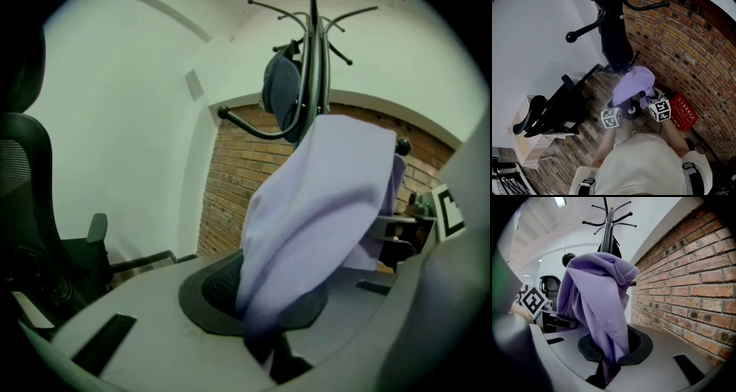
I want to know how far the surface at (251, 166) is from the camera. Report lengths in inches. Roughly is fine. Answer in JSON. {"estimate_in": 27}
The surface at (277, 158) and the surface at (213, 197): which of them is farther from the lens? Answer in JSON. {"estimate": "surface at (213, 197)"}
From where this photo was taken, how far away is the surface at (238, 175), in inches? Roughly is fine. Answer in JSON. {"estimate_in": 29}
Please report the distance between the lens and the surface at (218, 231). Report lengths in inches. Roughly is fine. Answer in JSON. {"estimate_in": 33}
